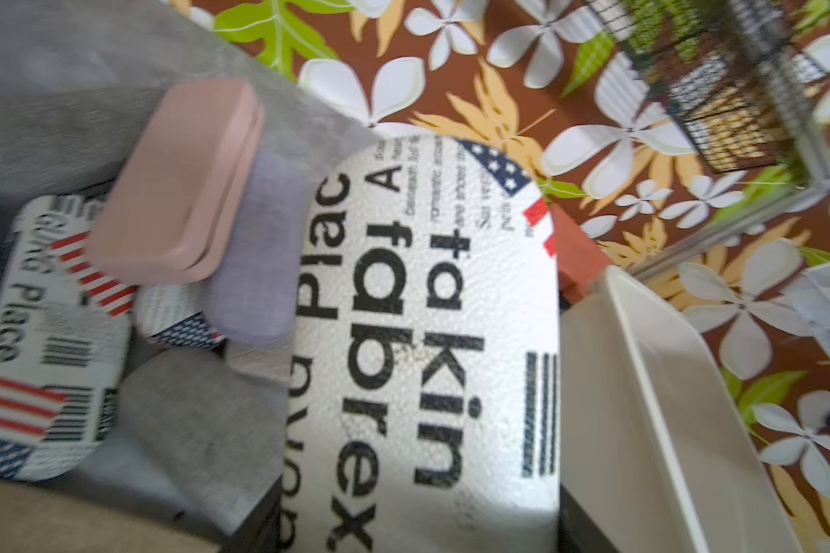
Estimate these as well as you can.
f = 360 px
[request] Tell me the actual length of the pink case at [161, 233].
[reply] ~16.2 cm
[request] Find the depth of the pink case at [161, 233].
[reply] ~20.9 cm
